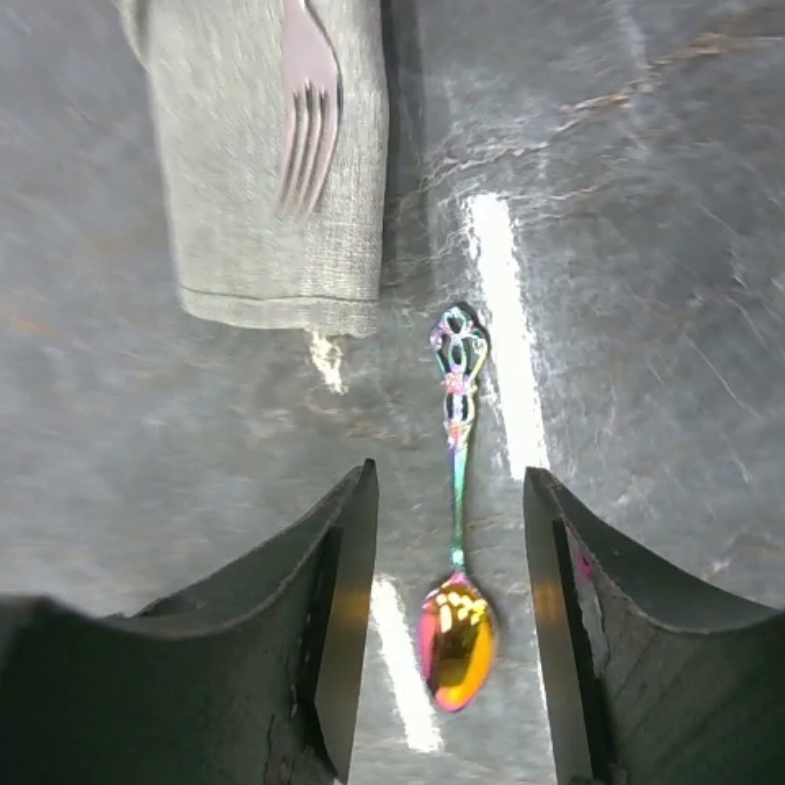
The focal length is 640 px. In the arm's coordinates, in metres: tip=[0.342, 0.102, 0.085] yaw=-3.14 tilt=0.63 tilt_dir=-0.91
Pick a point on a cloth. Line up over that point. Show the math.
Cloth: pixel (259, 269)
Going straight down, the gripper lands at: (543, 380)
Error right in the picture: about -0.091 m
Error up in the picture: about 0.035 m
Picture right, in the arm's axes = (cos(yaw), sin(yaw)) = (cos(-3.14), sin(-3.14)) = (-1.000, -0.002)
Picture up, in the arm's axes = (-sin(yaw), cos(yaw)) = (0.002, -1.000)
Move = error right * picture right + error up * picture up = -0.091 * (-1.000, -0.002) + 0.035 * (0.002, -1.000) = (0.091, -0.035) m
Target = tip + move = (0.342, 0.102) + (0.091, -0.035) = (0.433, 0.067) m
Length of the move = sqrt(0.091^2 + (-0.035)^2) = 0.097 m
Lined up to begin with (within 0.02 m)? 0.097 >= 0.02, so no
